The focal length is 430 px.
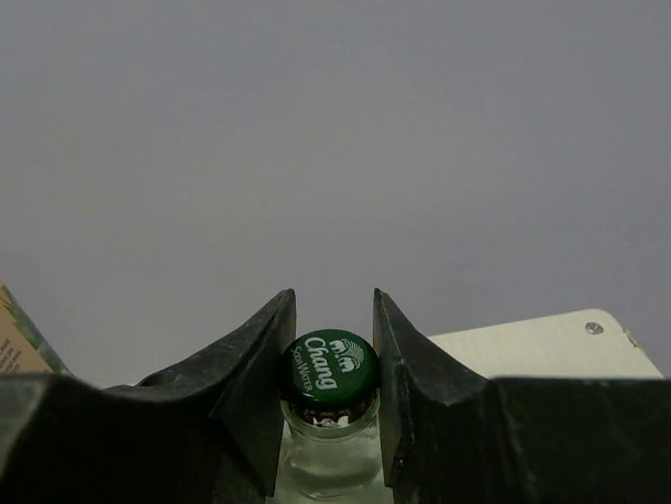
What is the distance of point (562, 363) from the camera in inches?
11.68

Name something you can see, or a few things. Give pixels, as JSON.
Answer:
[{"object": "clear bottle", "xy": [328, 449]}]

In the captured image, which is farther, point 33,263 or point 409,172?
point 33,263

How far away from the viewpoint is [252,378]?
0.287 feet

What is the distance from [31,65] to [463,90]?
0.332m

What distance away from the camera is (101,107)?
346mm

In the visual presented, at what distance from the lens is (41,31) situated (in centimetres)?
32.2

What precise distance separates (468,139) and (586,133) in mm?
93

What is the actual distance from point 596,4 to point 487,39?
7.8cm

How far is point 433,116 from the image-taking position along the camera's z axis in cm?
33.4

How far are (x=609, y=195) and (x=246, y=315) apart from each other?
1.194 feet

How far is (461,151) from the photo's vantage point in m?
0.346

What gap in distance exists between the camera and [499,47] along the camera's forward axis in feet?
1.017

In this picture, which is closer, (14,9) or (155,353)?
(14,9)

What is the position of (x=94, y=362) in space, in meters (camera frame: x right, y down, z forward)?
(-0.292, 0.133, 0.528)

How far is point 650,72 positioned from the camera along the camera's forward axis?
30.7cm

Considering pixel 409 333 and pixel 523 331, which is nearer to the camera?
pixel 409 333

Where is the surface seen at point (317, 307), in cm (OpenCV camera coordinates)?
(-1.9, 5.8, 45.1)
